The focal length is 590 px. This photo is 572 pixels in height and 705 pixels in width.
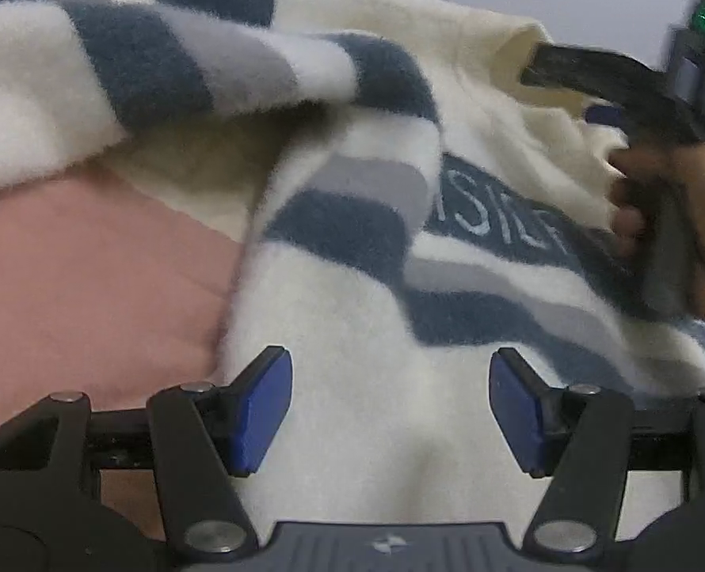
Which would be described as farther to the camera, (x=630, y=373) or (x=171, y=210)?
(x=630, y=373)

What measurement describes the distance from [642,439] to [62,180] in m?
0.202

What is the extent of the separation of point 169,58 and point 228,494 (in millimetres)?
173

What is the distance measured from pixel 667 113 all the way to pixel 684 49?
0.143ft

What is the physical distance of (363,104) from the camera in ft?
0.841

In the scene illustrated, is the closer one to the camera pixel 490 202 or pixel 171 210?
pixel 171 210

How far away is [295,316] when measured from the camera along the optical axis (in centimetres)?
19.1

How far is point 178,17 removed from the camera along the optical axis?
20.4 cm

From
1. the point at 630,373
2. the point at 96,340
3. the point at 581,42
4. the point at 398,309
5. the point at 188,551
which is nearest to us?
the point at 188,551

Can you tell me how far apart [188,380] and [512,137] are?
36.6cm

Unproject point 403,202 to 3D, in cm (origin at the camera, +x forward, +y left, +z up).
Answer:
(23.6, -2.1, 3.4)

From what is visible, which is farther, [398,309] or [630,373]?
[630,373]

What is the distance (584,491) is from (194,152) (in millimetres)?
216

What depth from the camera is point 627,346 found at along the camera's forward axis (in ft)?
1.035

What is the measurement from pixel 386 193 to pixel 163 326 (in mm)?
103

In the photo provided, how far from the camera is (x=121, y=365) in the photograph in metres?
0.164

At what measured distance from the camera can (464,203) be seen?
13.28 inches

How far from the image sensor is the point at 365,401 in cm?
18.2

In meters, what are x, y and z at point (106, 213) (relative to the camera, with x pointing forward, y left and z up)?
(0.204, 0.092, 0.025)

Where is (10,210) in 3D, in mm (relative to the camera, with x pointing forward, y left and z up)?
(176, 117, 23)

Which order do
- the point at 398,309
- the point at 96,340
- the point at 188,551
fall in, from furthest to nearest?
the point at 398,309 > the point at 96,340 > the point at 188,551

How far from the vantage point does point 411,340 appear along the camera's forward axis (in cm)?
21.1

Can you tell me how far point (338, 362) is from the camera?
0.612ft
